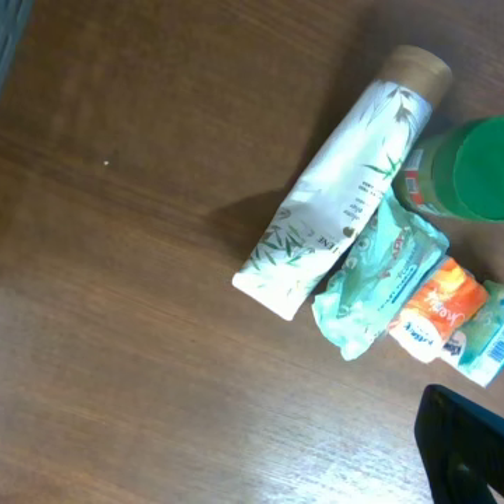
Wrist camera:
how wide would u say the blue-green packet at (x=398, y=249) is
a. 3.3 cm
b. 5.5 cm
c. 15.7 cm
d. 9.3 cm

b. 5.5 cm

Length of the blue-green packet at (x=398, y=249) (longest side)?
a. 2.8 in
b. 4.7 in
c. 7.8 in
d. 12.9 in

b. 4.7 in

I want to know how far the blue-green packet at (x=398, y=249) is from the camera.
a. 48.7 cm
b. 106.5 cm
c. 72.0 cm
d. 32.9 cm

d. 32.9 cm

